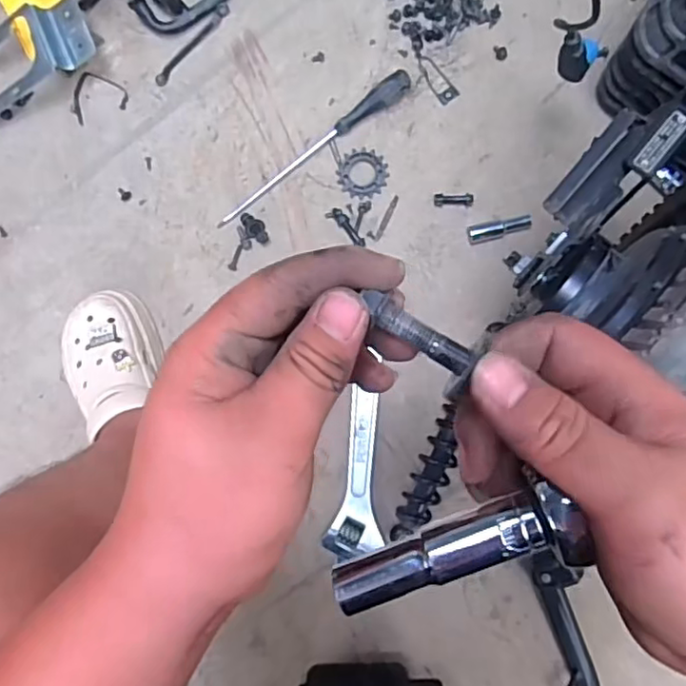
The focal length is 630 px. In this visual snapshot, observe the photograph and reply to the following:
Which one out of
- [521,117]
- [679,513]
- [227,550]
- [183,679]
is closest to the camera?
[679,513]

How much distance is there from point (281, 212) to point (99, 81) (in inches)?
12.44

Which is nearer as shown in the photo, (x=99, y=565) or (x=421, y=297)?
(x=99, y=565)

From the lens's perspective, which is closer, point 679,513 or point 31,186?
point 679,513

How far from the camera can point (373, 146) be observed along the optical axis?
2.606 feet

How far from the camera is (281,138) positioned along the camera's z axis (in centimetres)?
81.3

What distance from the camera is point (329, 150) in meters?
0.803

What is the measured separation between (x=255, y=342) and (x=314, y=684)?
24.20 inches

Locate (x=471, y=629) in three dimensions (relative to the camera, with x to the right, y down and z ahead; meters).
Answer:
(0.156, 0.345, 0.783)

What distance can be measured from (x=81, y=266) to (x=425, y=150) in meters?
0.481

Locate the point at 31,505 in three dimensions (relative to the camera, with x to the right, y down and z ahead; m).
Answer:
(-0.185, 0.096, 0.381)

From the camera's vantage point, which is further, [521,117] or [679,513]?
[521,117]

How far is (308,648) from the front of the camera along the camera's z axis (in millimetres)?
787

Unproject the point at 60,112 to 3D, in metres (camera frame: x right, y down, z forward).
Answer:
(-0.387, -0.316, 0.841)

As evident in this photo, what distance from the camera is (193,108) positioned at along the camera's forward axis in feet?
2.711

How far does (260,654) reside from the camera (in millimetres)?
796

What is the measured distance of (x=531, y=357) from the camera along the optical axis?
0.765 ft

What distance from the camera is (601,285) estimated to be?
1.740ft

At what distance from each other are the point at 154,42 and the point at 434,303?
1.695 ft

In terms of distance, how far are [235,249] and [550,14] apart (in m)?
0.508

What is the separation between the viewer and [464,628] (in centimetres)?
78.3

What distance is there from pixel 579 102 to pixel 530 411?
0.713 metres

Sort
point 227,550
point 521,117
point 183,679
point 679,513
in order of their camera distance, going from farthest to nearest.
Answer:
point 521,117
point 183,679
point 227,550
point 679,513
